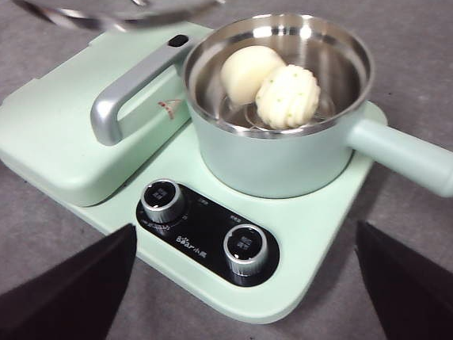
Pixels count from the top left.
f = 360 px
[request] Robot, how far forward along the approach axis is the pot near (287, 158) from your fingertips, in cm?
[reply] 14.8cm.
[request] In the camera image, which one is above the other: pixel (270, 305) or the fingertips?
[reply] The fingertips.
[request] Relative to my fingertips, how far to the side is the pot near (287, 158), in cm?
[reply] Right by 3.2cm.
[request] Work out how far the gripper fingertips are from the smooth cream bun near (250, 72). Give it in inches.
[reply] 8.8in.
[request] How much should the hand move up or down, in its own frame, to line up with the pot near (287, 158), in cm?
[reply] Down by 3.3cm.
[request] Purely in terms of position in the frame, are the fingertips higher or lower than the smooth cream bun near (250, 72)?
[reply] Lower.
